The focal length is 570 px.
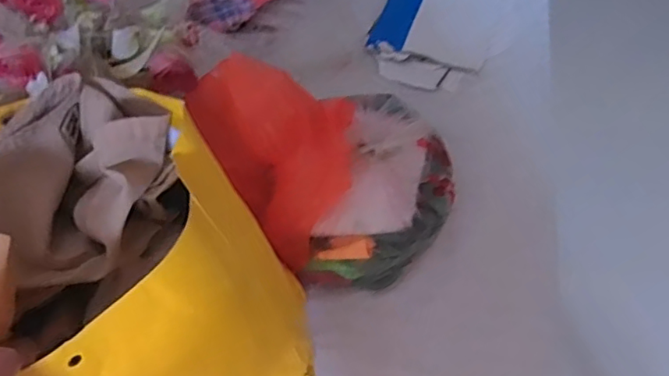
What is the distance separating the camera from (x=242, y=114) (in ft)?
2.151

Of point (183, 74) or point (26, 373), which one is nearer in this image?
point (26, 373)

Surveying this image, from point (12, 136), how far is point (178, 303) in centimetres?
23.9

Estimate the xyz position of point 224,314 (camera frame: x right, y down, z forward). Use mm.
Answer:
(-89, 103, 465)

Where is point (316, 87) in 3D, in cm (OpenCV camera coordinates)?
(-2.9, -16.8, 95.0)

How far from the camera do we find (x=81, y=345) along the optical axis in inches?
14.80

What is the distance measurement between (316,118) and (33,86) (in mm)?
310

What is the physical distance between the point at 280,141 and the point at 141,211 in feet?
0.563

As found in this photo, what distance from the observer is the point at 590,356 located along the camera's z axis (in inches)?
48.51

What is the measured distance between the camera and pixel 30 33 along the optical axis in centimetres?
64.6

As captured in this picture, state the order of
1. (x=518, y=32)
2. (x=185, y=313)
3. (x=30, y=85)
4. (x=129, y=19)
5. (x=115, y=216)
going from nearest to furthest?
(x=185, y=313) < (x=115, y=216) < (x=30, y=85) < (x=129, y=19) < (x=518, y=32)

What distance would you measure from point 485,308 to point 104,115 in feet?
1.576

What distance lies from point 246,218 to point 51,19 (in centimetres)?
34.0

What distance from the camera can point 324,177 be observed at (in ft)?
2.138

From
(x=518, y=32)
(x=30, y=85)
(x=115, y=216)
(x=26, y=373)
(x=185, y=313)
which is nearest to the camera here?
(x=26, y=373)

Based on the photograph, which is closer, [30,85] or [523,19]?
[30,85]

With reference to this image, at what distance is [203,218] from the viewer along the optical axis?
447 millimetres

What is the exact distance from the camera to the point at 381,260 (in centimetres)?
66.9

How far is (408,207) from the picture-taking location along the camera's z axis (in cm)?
67.2

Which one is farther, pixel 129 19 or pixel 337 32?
pixel 337 32

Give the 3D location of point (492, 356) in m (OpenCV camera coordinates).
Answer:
(0.181, 0.193, 0.642)

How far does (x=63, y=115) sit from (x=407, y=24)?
1.947 feet

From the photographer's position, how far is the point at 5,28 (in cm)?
62.7
